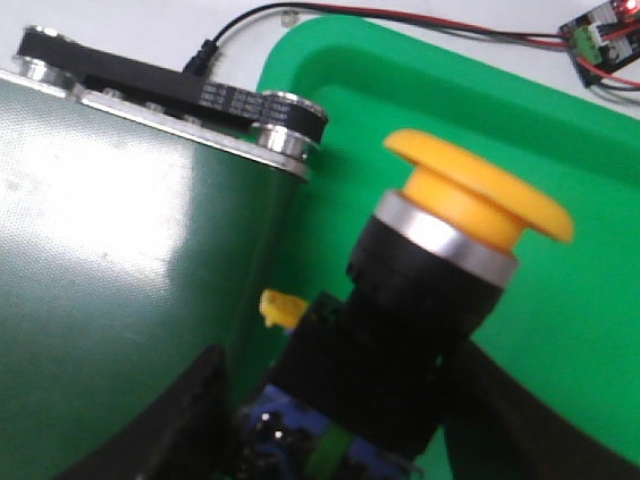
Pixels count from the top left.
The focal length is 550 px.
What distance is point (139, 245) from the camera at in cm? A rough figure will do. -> Roughly 17 centimeters.
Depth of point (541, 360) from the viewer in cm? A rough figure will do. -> Roughly 26 centimeters.
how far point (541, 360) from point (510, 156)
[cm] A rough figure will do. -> Roughly 10 centimeters.
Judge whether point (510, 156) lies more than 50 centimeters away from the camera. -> No.
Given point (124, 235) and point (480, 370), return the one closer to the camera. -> Point (480, 370).
